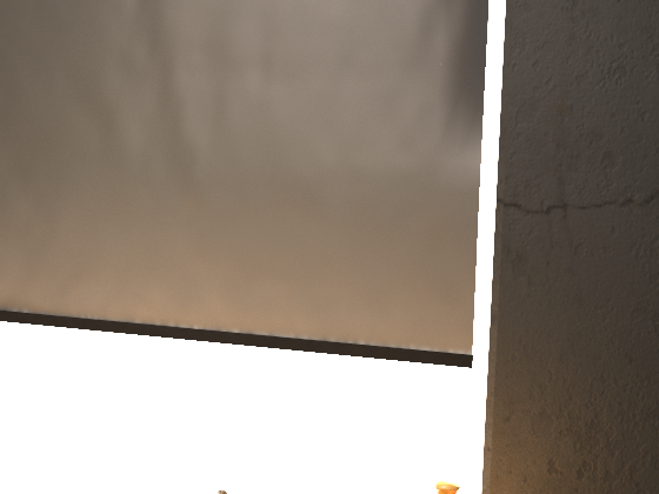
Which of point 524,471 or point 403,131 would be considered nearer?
point 524,471

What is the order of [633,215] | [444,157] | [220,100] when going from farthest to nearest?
[220,100]
[444,157]
[633,215]

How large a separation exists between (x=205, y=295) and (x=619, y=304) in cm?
100

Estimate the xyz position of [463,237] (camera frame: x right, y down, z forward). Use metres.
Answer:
(0.30, -0.02, 2.38)

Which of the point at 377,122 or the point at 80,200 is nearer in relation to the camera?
the point at 377,122

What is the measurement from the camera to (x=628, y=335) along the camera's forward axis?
6.80 feet

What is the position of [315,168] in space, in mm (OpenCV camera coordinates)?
(-33, -187, 2487)

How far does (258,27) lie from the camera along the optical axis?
2546mm

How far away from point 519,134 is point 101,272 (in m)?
1.15

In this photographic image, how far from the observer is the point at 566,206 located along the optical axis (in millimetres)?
2109

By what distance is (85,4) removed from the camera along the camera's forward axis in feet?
8.84

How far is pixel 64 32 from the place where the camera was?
2.71 metres

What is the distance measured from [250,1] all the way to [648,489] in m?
1.42

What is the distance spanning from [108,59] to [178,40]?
20 centimetres

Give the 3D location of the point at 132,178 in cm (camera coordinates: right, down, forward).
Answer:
(-51, -18, 263)

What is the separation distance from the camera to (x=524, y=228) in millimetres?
2135

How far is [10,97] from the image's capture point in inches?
108

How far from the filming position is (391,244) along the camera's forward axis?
2435 millimetres

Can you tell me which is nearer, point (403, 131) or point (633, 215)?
point (633, 215)

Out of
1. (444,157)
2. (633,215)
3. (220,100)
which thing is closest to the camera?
(633,215)

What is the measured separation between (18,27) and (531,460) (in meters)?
1.72

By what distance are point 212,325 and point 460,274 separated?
0.63 metres

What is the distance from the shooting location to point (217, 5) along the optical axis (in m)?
2.58
